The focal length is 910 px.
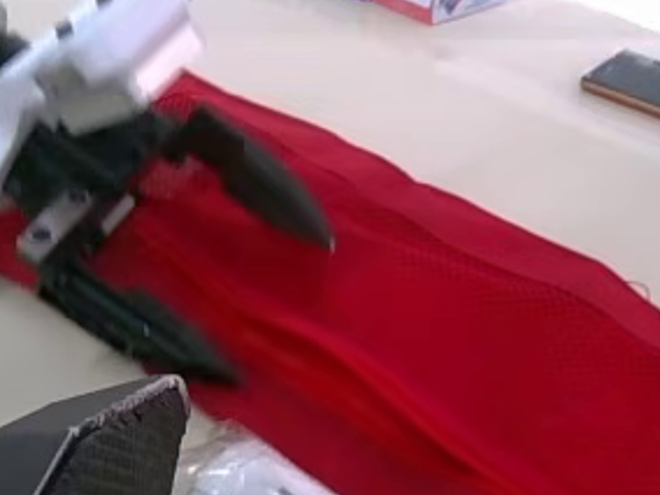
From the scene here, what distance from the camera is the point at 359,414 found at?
11.84 inches

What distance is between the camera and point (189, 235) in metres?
0.37

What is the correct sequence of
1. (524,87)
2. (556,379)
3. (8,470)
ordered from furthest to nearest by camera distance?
(524,87), (556,379), (8,470)

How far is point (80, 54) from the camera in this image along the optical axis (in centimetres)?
27.9

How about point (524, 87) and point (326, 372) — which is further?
point (524, 87)

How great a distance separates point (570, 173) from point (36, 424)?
1.401 ft

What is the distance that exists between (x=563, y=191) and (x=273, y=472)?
0.824 feet

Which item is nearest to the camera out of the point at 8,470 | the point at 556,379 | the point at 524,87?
the point at 8,470

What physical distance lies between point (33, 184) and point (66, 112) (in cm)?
3.7

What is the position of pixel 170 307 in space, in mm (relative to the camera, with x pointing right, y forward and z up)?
(-57, 336, -23)

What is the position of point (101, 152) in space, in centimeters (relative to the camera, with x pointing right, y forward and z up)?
(-7.7, 31.9, 3.1)

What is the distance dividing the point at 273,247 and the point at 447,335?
0.08 meters

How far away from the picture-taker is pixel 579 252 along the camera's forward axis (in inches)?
15.13

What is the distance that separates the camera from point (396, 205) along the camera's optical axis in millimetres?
405

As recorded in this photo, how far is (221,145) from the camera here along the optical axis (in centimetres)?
35.5

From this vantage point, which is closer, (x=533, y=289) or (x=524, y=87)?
(x=533, y=289)

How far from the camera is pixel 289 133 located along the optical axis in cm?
45.0

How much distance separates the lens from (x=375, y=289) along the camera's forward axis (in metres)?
0.35

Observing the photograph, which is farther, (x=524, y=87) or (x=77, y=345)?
(x=524, y=87)

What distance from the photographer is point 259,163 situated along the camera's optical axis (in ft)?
1.18

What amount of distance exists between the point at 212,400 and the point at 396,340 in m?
0.07

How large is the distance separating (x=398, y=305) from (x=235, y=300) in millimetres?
61

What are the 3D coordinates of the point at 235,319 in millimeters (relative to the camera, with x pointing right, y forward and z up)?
(-34, 337, -27)
